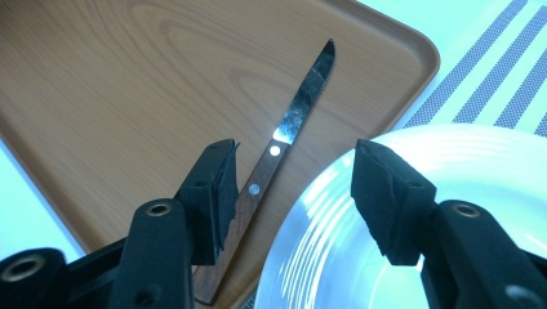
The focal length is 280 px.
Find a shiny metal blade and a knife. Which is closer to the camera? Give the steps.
Shiny metal blade: pixel (314, 83), depth ≈ 20.4 cm
Knife: pixel (208, 274), depth ≈ 14.3 cm
Compare the depths: 14.3 < 20.4
Answer: knife
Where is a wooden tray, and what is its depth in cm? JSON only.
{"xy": [139, 80], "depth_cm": 21.0}
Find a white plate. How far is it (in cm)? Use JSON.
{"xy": [327, 271], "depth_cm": 12.5}
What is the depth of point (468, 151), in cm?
14.7
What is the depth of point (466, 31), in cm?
23.8
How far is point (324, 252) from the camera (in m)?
0.126
